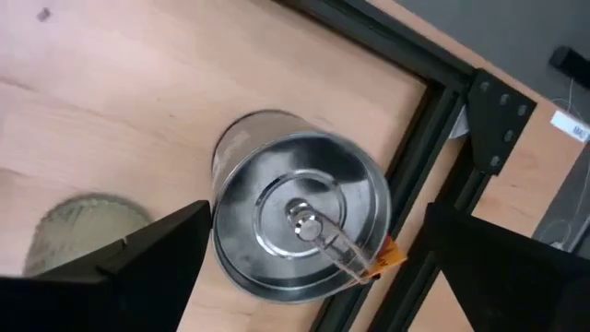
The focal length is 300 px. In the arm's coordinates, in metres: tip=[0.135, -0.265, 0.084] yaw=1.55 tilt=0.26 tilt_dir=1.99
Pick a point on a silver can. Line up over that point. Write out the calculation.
Silver can: at (301, 207)
Going straight down, the gripper lands at: (309, 200)
Error right in the image ≈ -0.004 m
Error up in the image ≈ -0.002 m
Image right, in the arm's axes = (cos(yaw), sin(yaw)) = (cos(1.55), sin(1.55)) = (0.021, 1.000)
Image up, in the arm's axes = (-sin(yaw), cos(yaw)) = (-1.000, 0.021)
Move = error right * image right + error up * image up = -0.004 * (0.021, 1.000) + (-0.002) * (-1.000, 0.021) = (0.002, -0.004) m
Goal = tip + move = (0.135, -0.265) + (0.002, -0.004) = (0.137, -0.269) m
Distance to move = sqrt(0.002^2 + (-0.004)^2) = 0.004 m
Already lined up (within 0.02 m)? 0.004 < 0.02, so yes
